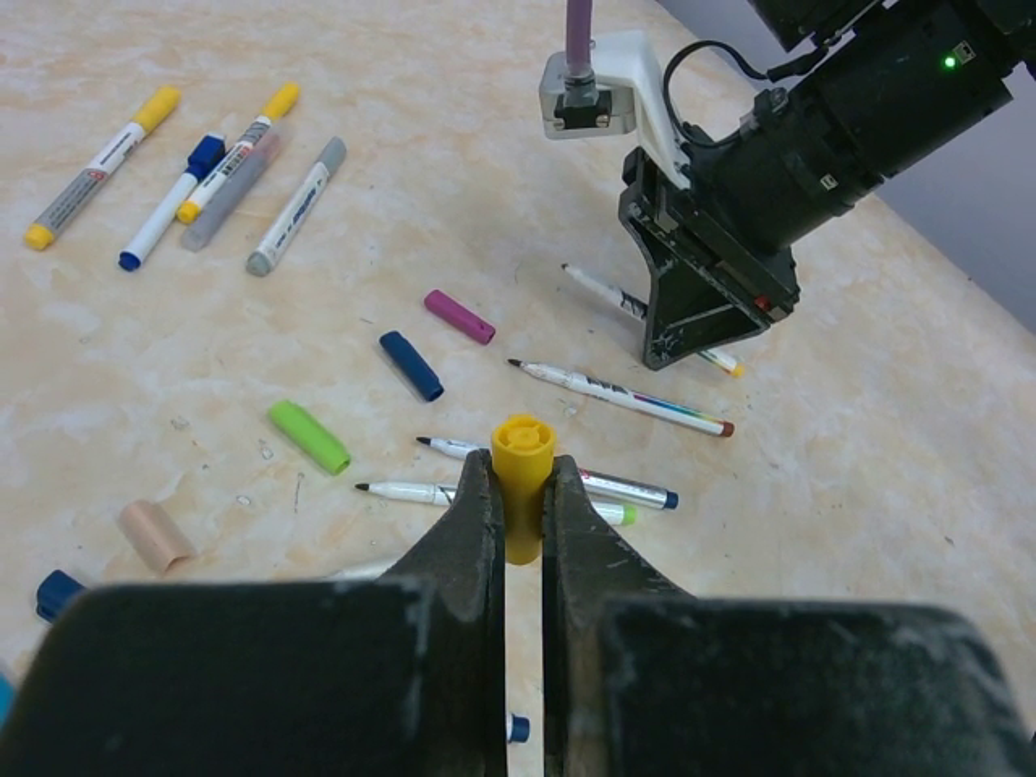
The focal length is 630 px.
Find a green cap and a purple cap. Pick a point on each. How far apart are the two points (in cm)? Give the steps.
Green cap: pixel (303, 429), depth ≈ 28.3 cm
Purple cap: pixel (447, 308), depth ≈ 35.0 cm
Difference in the image plane ≈ 8.5 cm
Depth difference = 35.0 − 28.3 = 6.7 cm
Total distance = √(difference in the image plane² + depth difference²) = √(8.5² + 6.7²) = 10.8 cm
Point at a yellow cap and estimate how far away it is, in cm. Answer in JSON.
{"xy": [164, 101], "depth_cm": 37.5}
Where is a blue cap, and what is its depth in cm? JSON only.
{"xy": [55, 591], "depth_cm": 22.1}
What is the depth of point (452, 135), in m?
0.457
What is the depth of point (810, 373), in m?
0.426
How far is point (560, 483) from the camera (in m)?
0.120
